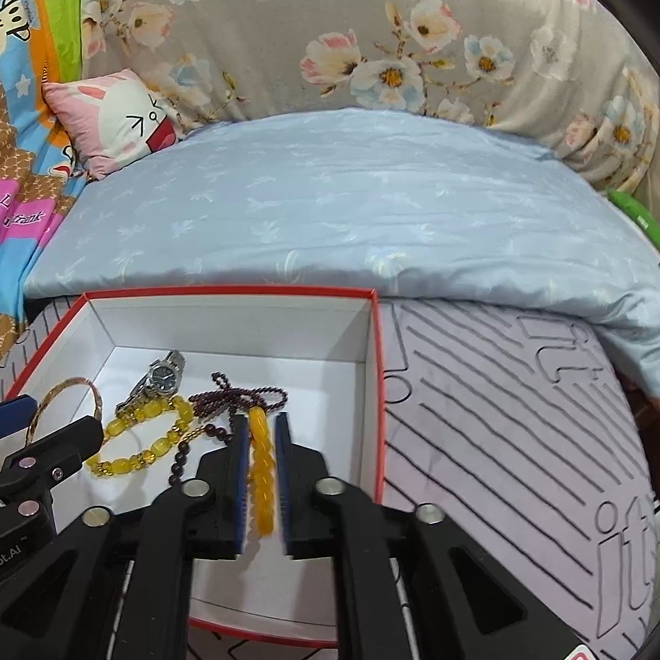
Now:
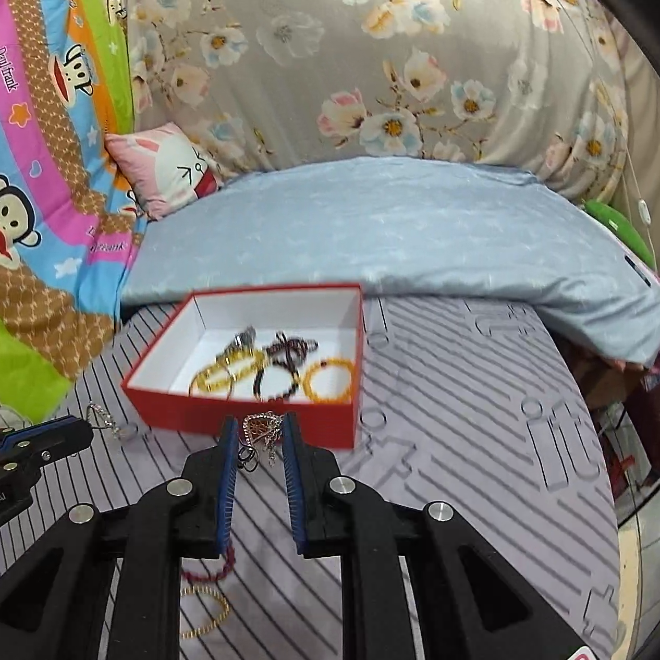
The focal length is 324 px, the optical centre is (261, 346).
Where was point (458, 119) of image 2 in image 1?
[470, 77]
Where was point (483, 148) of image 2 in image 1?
[496, 113]
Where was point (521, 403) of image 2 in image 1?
[595, 511]
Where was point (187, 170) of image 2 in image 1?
[139, 120]
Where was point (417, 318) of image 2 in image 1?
[454, 344]
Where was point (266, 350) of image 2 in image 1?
[194, 406]
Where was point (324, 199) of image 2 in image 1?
[305, 151]
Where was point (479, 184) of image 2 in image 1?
[493, 151]
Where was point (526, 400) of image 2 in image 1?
[601, 504]
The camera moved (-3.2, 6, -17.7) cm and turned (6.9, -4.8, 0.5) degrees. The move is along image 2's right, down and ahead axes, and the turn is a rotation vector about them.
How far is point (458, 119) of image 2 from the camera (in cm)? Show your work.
Match in image 1: (470, 77)
Lens distortion: too large to triangulate
Depth ≈ 73.3 cm
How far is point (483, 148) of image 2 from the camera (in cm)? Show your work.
Match in image 1: (496, 113)
Lens distortion: too large to triangulate
Depth ≈ 77.0 cm
